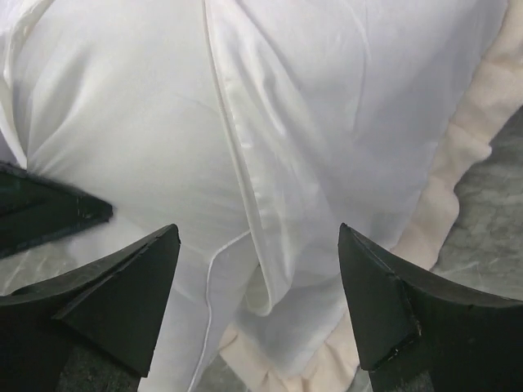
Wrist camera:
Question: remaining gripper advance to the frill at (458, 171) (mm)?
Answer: 119 millimeters.

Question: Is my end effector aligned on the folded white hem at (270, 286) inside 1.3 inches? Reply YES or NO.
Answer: NO

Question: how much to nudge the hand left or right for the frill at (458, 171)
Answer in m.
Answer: My estimate is 0.175 meters right.

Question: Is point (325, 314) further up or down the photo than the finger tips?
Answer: In the photo, point (325, 314) appears further down.

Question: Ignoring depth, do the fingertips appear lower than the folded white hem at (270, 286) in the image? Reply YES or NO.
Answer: NO.

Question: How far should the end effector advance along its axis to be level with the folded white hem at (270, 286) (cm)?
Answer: I'd say 0.8 centimeters.

